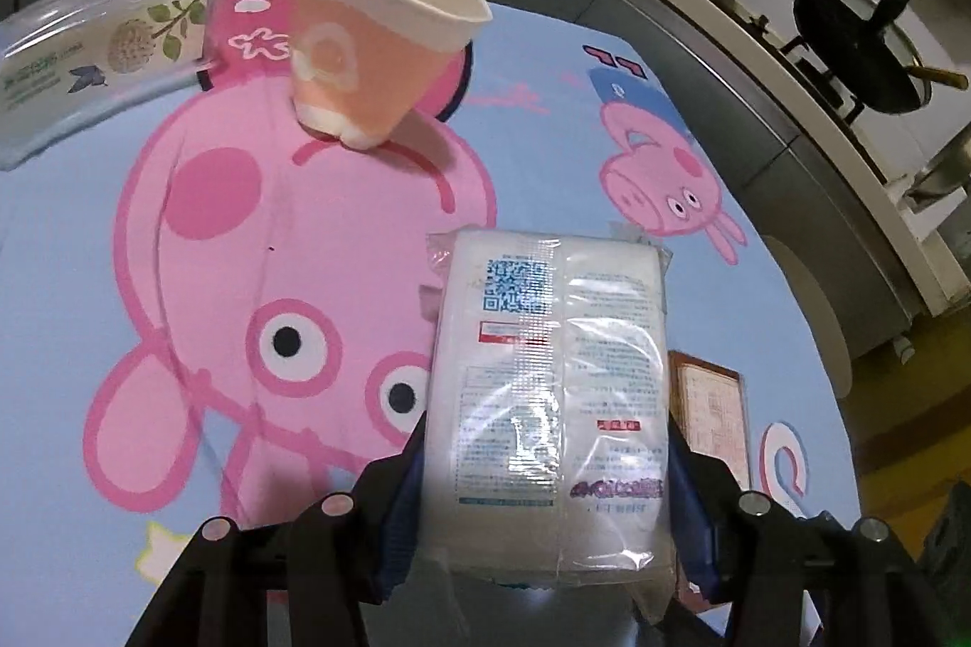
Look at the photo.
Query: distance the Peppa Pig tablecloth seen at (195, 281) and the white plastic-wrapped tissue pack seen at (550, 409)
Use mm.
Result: About 130 millimetres, straight-line.
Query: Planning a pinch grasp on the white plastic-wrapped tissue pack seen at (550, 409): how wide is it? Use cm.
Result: About 6.3 centimetres.
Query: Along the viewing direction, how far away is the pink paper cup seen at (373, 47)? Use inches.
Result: It's 5.3 inches away.
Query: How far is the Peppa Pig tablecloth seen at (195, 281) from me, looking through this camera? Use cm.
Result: Close to 11.8 centimetres.
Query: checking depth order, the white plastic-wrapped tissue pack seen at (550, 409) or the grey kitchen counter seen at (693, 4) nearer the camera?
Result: The white plastic-wrapped tissue pack, by the look of it.
